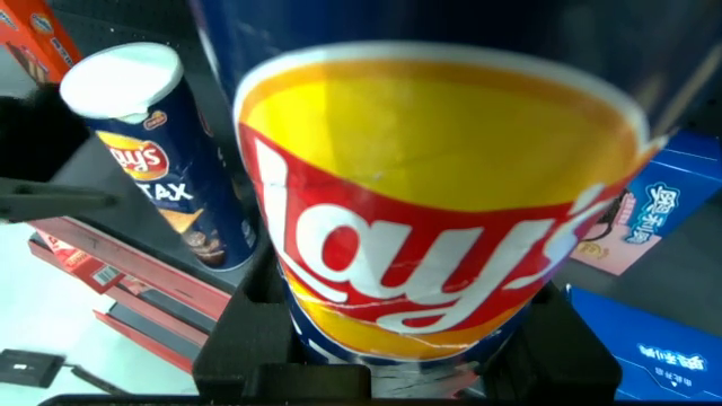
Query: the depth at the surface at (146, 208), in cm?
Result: 44.5 centimeters
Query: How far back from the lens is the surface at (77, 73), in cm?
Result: 20.3 centimeters
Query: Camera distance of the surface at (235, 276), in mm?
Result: 364 millimeters
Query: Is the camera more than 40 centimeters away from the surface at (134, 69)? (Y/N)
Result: N
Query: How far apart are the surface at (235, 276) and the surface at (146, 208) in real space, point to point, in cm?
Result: 17.2 centimeters
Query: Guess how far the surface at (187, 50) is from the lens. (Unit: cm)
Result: 52.5 centimeters
